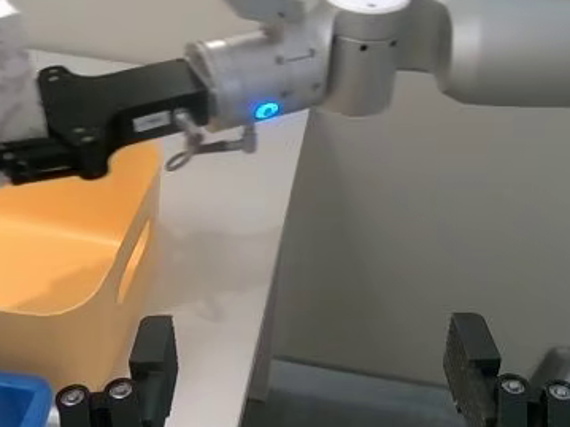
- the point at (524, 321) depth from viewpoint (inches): 46.1
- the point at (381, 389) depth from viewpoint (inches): 59.2
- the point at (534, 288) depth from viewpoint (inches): 43.5
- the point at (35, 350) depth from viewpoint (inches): 15.6
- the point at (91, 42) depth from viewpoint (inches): 35.0
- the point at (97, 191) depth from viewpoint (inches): 21.6
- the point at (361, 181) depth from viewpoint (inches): 39.2
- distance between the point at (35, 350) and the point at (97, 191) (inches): 7.3
